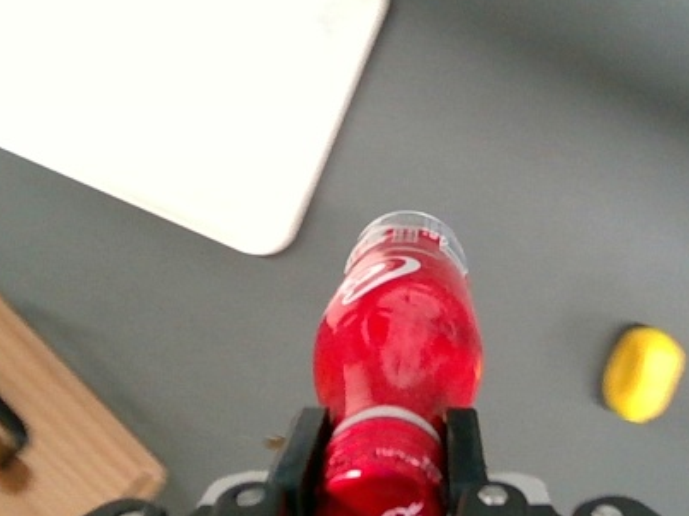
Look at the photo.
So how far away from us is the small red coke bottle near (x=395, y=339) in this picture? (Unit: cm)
16.1 cm

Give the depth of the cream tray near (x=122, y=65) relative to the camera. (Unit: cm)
57.3 cm

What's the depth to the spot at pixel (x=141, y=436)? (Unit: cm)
64.5 cm

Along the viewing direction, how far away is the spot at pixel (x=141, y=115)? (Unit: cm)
58.0 cm

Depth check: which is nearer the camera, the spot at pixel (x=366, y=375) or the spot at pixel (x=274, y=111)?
the spot at pixel (x=366, y=375)

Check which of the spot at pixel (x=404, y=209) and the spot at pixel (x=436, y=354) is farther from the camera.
the spot at pixel (x=404, y=209)

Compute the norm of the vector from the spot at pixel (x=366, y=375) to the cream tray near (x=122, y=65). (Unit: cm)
49.9 cm

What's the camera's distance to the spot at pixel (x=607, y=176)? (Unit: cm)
53.3 cm

